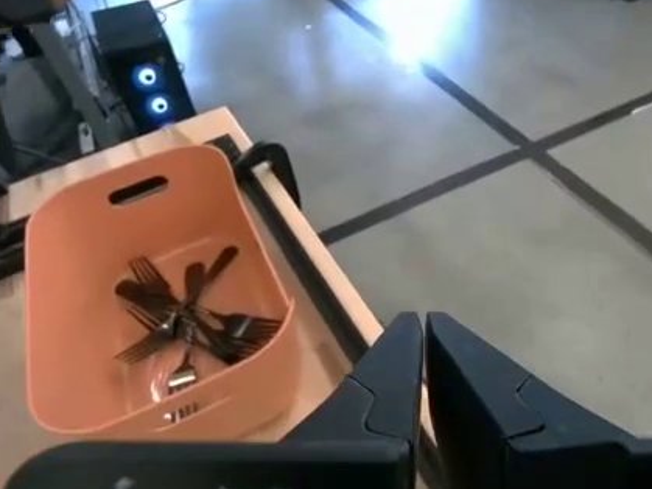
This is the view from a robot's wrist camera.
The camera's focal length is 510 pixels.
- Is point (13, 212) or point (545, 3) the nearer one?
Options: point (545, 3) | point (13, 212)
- point (13, 212)
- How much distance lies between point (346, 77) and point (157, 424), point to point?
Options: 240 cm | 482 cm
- 240 cm
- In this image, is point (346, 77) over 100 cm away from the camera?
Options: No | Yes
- Yes
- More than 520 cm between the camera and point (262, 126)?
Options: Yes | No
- No
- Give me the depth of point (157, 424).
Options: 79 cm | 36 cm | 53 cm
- 36 cm
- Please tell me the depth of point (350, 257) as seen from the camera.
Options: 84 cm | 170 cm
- 170 cm
